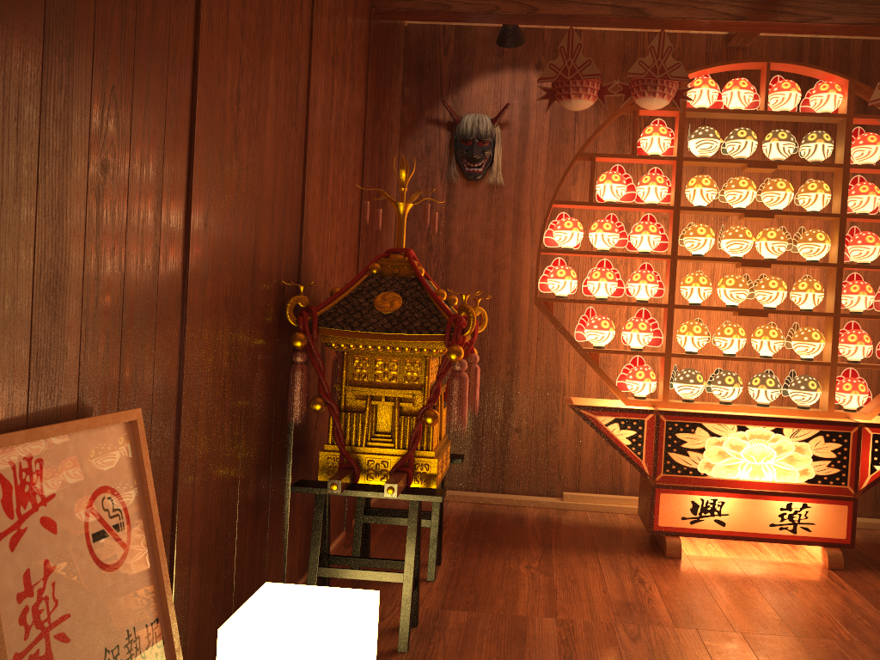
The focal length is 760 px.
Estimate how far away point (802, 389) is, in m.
3.365
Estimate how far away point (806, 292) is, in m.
3.357
